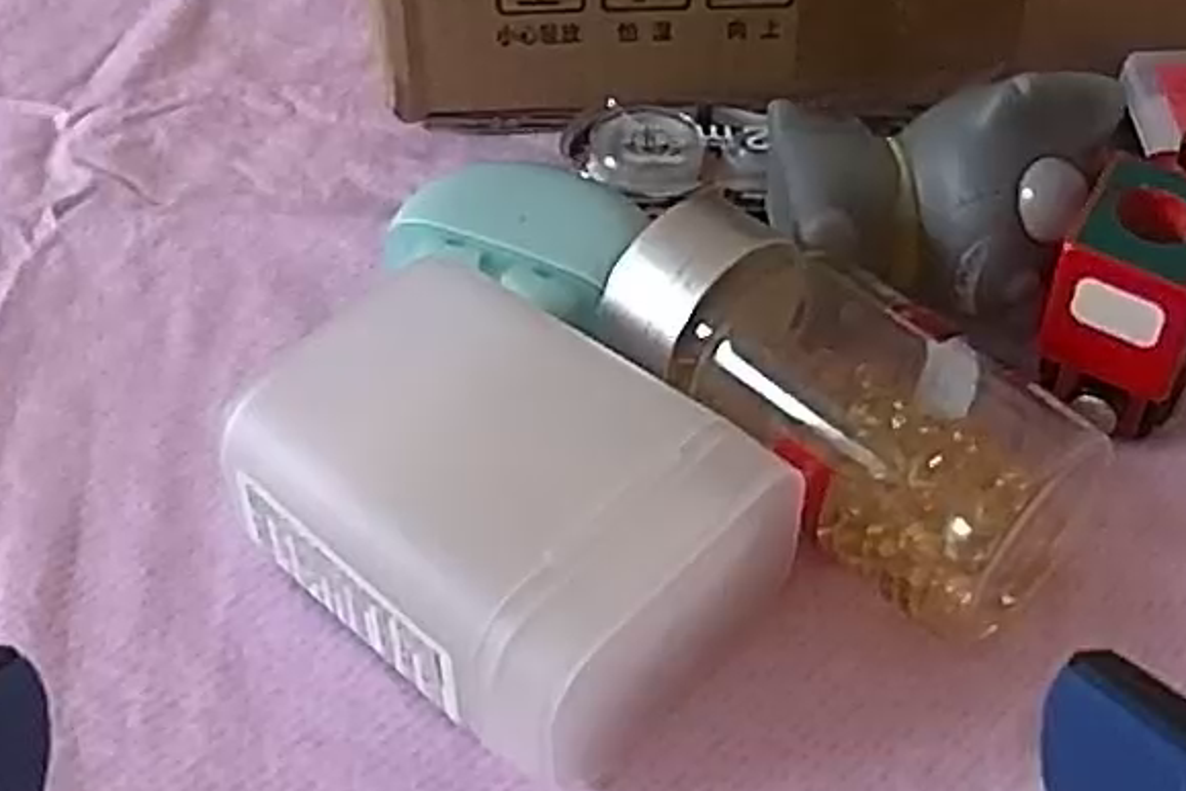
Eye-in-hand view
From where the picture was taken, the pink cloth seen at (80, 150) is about 37 centimeters away.
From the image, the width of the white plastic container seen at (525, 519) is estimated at 9 centimeters.
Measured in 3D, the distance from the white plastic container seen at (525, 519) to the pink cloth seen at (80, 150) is 19 centimeters.
